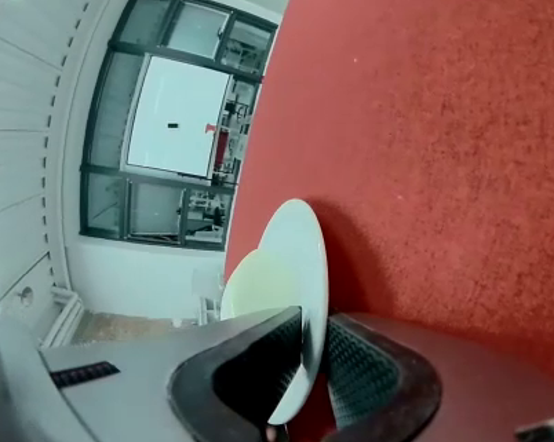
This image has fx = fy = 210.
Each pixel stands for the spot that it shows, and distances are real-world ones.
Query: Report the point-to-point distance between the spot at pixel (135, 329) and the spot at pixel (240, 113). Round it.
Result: Approx. 3.1 m
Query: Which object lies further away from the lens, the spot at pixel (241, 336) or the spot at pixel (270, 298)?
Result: The spot at pixel (270, 298)
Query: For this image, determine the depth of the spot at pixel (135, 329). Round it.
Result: Approx. 2.4 m
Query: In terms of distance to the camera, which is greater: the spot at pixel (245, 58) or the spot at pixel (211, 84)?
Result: The spot at pixel (245, 58)
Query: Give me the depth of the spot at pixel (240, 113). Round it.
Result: Approx. 2.4 m
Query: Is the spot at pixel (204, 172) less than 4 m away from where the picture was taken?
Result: Yep
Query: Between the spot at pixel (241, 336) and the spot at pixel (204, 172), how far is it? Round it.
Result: Approx. 2.4 m
